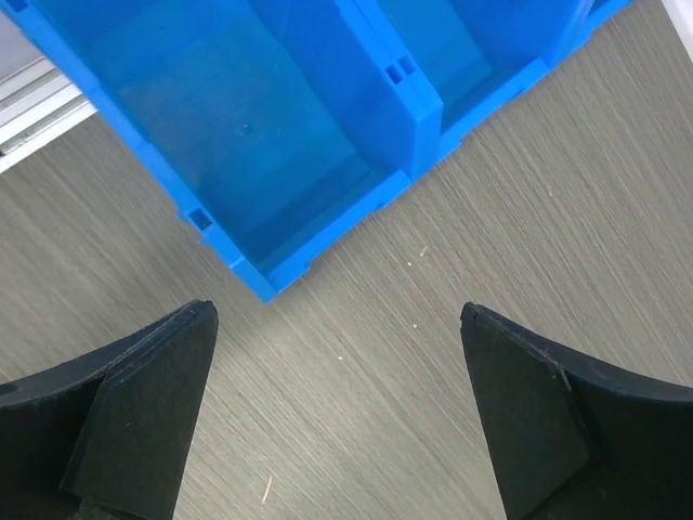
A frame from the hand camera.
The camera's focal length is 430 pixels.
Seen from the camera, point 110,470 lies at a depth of 8.3 cm.
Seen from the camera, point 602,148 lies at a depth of 42.3 cm.
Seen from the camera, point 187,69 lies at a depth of 32.3 cm.
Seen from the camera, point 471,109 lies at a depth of 32.5 cm.
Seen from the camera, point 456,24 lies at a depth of 37.6 cm.
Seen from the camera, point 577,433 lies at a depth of 7.7 cm.
